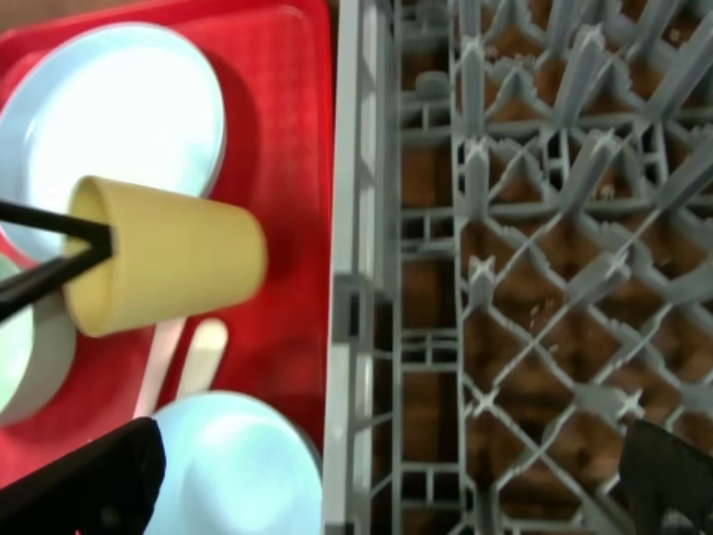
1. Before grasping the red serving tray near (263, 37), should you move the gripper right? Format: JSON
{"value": false}
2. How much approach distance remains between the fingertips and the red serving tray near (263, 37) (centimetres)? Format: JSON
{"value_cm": 31}
